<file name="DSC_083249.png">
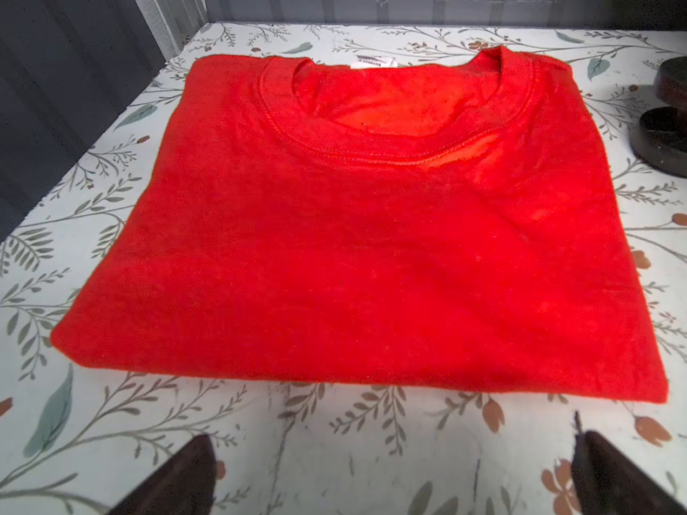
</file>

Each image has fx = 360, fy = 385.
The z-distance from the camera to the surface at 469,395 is 5.5 inches.
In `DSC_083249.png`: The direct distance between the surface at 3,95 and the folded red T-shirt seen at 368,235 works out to 10.8 inches.
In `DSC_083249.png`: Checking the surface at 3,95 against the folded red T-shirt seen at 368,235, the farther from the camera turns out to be the surface at 3,95.
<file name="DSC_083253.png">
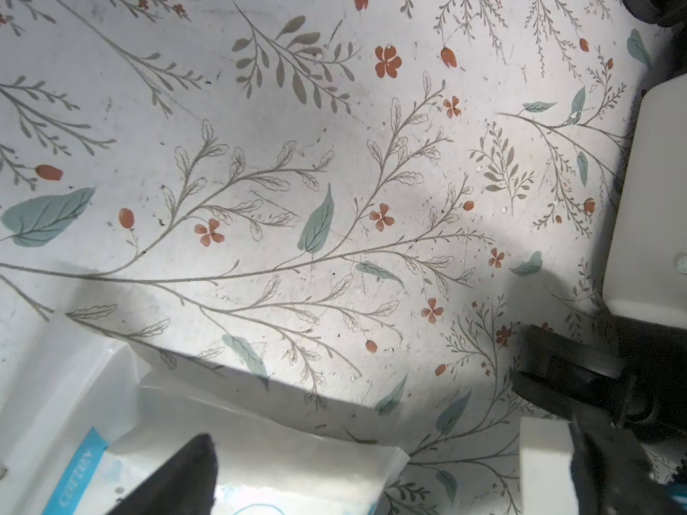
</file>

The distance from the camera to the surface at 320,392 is 8.1 inches.
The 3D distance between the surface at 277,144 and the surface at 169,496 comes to 5.6 inches.
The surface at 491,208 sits 8.7 inches from the camera.
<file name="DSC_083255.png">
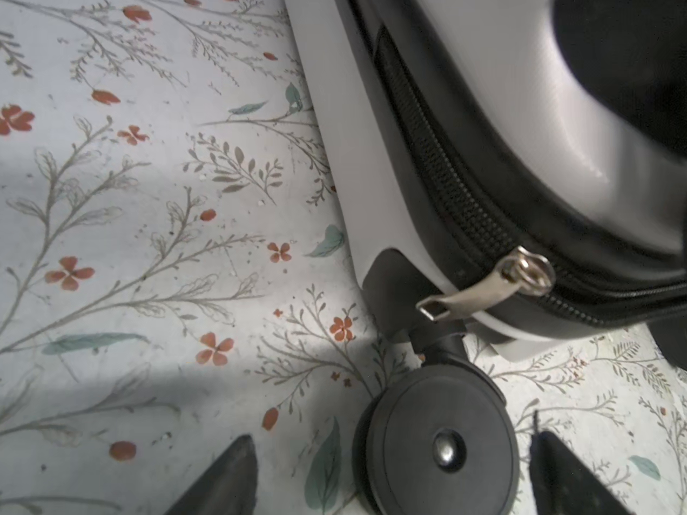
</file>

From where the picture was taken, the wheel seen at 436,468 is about 4.9 inches away.
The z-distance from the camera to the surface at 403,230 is 5.0 inches.
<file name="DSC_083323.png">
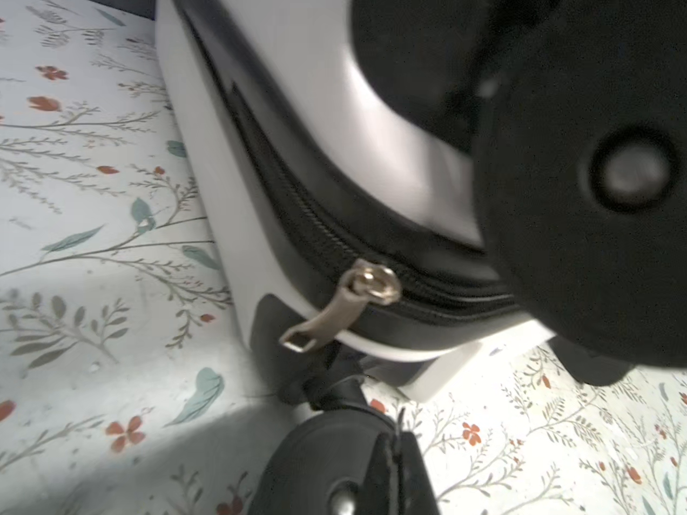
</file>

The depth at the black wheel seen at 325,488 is 4.6 inches.
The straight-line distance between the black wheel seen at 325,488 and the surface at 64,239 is 6.7 inches.
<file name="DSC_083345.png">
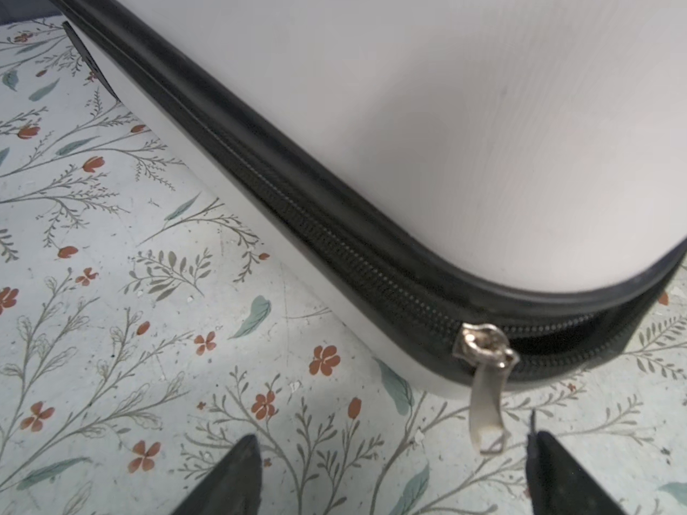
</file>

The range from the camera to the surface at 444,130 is 2.4 inches.
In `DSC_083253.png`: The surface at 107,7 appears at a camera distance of 6.5 inches.
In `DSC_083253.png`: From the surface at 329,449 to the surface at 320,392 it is 1.1 inches.
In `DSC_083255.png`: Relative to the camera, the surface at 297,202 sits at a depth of 8.5 inches.
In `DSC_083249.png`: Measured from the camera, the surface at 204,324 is 6.1 inches away.
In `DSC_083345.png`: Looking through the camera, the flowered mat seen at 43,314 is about 9.5 inches away.
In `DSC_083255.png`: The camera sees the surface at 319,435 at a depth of 6.3 inches.
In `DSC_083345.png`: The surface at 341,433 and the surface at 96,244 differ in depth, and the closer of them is the surface at 341,433.
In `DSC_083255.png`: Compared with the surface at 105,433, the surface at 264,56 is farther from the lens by 4.9 inches.
